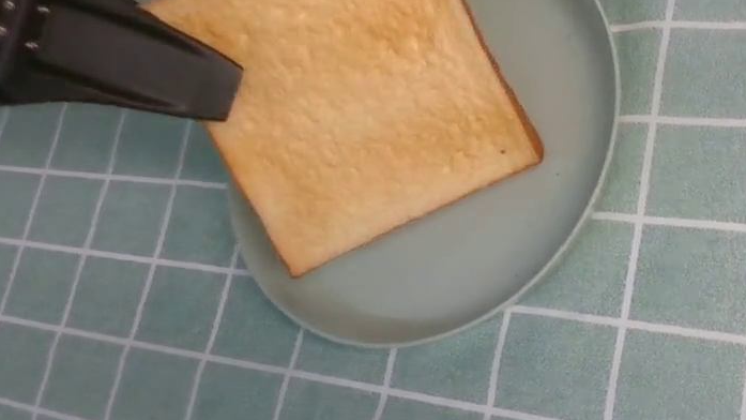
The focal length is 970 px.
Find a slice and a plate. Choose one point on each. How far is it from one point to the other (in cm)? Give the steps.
Slice: pixel (377, 126), depth ≈ 38.0 cm
Plate: pixel (429, 279), depth ≈ 39.7 cm
Gap across the image ≈ 6.4 cm
Depth gap = 39.7 − 38.0 = 1.7 cm
Distance = √(gap across the image² + depth gap²) = √(6.4² + 1.7²) = 6.6 cm
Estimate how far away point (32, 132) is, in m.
0.553
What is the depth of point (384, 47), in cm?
37.4
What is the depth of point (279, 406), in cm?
41.7
